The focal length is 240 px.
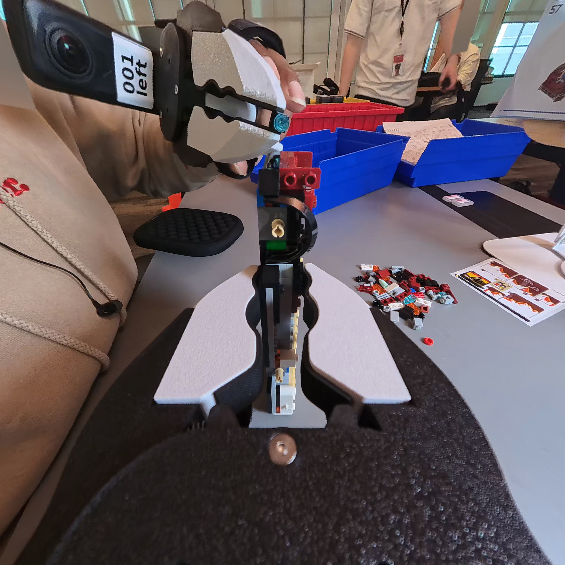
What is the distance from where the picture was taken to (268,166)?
99 mm

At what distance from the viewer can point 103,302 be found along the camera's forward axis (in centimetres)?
23.3

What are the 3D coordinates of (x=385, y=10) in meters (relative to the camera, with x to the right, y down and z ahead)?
(0.535, -1.407, 1.225)

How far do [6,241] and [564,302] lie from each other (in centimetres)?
53.6

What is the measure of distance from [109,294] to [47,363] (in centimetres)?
8.2

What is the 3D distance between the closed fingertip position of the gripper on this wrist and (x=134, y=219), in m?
2.375

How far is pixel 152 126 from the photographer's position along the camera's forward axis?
322 mm

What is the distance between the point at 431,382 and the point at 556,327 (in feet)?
1.014

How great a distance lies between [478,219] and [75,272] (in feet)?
1.975

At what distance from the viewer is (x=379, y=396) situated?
63 millimetres

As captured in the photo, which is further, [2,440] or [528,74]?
[528,74]

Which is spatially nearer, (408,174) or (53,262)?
(53,262)

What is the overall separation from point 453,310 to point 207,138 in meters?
0.300

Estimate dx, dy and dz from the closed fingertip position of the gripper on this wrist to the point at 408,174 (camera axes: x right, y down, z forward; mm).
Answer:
(294, -243, 407)

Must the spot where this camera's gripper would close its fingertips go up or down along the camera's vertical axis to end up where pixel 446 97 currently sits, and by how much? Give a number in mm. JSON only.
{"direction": "up", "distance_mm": 2188}

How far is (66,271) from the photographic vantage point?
204 mm

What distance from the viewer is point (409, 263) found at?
0.344 m

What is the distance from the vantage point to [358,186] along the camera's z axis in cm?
50.3

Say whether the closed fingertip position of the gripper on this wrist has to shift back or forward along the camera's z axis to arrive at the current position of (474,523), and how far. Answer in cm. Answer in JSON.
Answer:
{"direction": "back", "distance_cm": 10.4}

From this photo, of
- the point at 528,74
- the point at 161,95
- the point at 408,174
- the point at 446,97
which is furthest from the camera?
the point at 446,97

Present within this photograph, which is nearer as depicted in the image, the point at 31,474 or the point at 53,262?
the point at 31,474

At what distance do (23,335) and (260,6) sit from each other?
24.590ft

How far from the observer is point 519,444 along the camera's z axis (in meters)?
0.173

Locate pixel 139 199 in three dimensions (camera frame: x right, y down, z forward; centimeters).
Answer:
(-150.1, -86.9, 248.6)

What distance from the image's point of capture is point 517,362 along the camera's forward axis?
222mm

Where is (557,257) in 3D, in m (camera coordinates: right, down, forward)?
(0.388, -0.036, 0.335)

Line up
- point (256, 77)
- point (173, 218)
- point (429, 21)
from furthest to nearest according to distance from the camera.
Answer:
point (429, 21) → point (173, 218) → point (256, 77)
